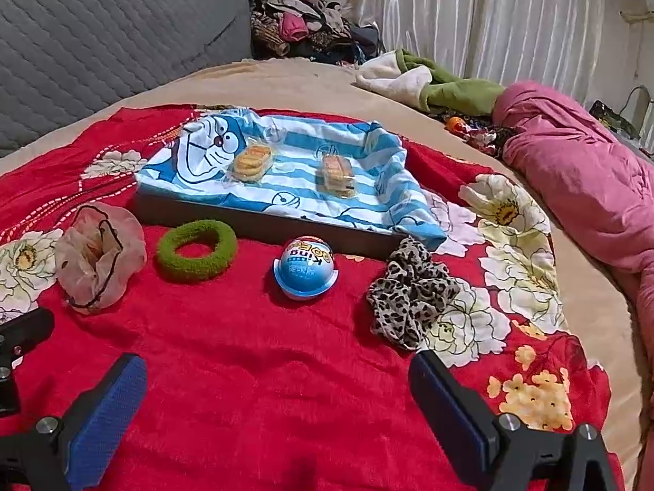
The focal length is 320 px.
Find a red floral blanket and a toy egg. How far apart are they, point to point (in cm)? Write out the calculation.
Red floral blanket: pixel (284, 367), depth ≈ 20.7 cm
Toy egg: pixel (305, 266), depth ≈ 24.9 cm
Gap in the image plane ≈ 6.8 cm
Depth gap = 24.9 − 20.7 = 4.2 cm
Straight-line distance = √(gap in the image plane² + depth gap²) = √(6.8² + 4.2²) = 8.0 cm
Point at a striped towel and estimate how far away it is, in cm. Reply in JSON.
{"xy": [284, 187], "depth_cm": 40.7}
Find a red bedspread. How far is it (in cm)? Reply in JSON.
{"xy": [284, 394], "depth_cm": 19.1}
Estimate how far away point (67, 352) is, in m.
0.200
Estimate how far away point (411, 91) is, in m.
0.883
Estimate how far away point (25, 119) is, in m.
0.528
